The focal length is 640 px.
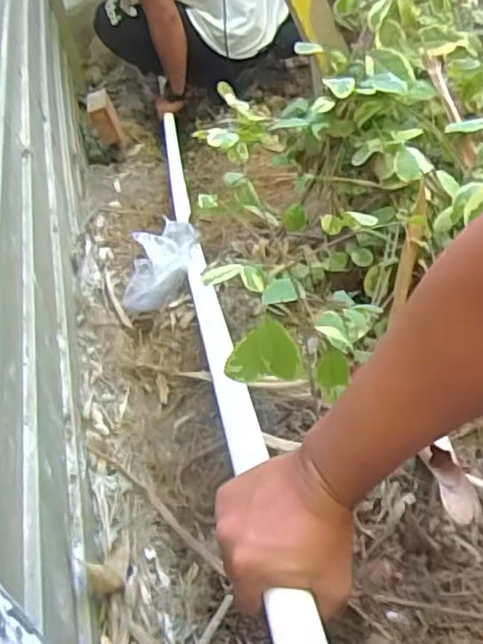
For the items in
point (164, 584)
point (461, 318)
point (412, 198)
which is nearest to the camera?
point (461, 318)

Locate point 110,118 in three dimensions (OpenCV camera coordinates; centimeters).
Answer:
(-37.1, -58.2, 184.8)

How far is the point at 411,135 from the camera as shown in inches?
31.15

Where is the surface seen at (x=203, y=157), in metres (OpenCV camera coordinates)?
(-0.116, -0.506, 1.980)

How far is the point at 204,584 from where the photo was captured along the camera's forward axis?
2.018ft

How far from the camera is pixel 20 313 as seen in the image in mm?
567

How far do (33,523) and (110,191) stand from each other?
48.38 inches

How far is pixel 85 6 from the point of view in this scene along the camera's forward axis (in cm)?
217.3

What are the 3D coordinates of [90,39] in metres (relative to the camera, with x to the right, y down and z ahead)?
(-0.519, -0.974, 2.233)

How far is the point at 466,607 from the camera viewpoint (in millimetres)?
500

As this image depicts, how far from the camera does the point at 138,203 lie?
1434 mm

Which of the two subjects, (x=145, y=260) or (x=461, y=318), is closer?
(x=461, y=318)

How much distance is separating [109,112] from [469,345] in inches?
67.09

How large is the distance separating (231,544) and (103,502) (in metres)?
0.247

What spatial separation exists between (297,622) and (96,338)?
1.713 ft

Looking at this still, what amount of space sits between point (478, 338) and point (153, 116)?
6.753 feet

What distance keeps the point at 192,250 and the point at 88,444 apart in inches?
14.03

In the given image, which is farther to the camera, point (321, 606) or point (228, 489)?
point (228, 489)

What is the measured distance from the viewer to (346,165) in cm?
81.6

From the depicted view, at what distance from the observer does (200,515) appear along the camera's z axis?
2.304 feet

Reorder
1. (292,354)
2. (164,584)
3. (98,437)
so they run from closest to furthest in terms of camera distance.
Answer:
(292,354), (164,584), (98,437)

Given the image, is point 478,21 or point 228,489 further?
point 478,21

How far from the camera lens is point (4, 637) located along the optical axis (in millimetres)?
248
